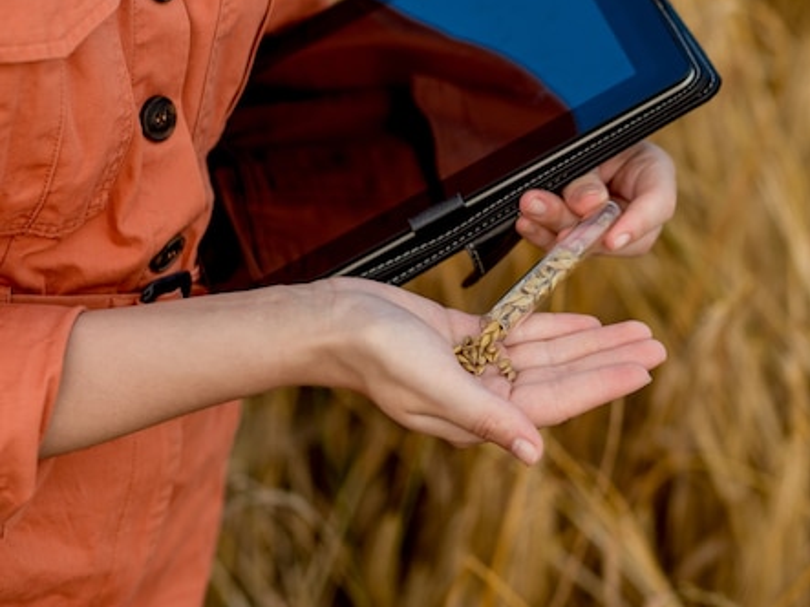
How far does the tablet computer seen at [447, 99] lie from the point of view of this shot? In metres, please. around 1.025 m
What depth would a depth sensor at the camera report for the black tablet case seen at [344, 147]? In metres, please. around 1.023 m
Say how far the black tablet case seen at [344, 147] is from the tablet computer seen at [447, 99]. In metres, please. around 0.052 m
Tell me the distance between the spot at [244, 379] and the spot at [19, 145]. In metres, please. around 0.122 m
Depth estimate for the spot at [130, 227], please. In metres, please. around 0.881 m
